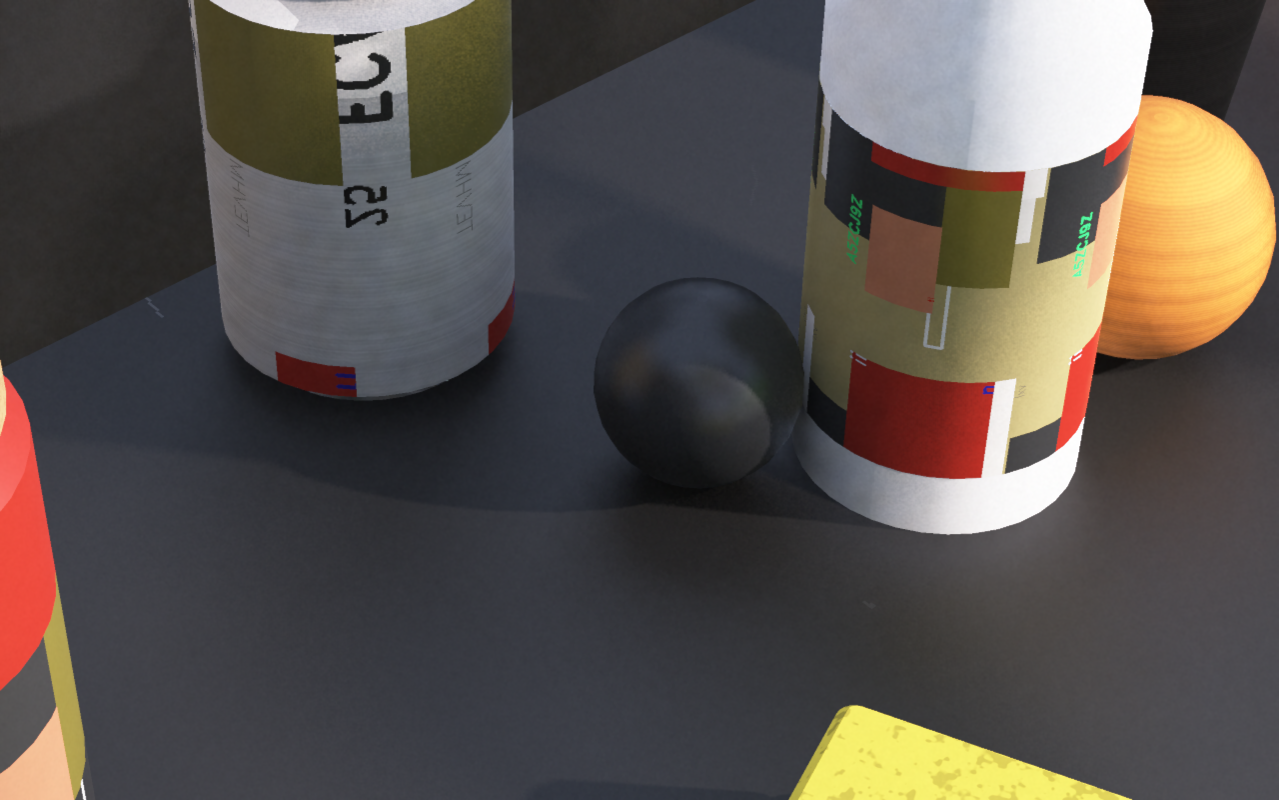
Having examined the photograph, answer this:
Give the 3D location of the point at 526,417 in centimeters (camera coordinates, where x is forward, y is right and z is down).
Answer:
(53.6, -2.4, 0.4)

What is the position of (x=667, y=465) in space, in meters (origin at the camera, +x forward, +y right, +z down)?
(0.500, 0.006, 0.013)

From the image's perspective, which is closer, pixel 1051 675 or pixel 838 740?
pixel 838 740

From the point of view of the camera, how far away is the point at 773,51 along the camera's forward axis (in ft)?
2.134

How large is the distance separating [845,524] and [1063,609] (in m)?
0.048

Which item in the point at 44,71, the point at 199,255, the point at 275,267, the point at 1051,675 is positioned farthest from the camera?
the point at 199,255

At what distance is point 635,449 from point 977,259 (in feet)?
0.266

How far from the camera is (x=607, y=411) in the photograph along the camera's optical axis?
0.503 metres

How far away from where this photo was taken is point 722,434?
494 mm

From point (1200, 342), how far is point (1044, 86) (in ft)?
0.372

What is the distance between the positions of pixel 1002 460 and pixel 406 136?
134 mm

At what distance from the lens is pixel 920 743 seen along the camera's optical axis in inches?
16.97

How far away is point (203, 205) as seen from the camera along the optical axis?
0.977 metres

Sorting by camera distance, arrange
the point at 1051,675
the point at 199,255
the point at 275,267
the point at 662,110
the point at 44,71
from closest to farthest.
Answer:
1. the point at 1051,675
2. the point at 275,267
3. the point at 662,110
4. the point at 44,71
5. the point at 199,255

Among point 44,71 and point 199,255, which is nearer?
point 44,71

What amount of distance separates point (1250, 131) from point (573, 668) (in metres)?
0.250

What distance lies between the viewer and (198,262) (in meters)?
0.990

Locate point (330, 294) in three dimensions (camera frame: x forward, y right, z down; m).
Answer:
(0.513, -0.063, -0.021)

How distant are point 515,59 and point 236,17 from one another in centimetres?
59.0

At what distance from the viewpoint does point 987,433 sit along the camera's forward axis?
1.619ft

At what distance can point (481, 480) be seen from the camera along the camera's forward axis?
0.520m

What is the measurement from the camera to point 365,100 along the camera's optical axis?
484mm
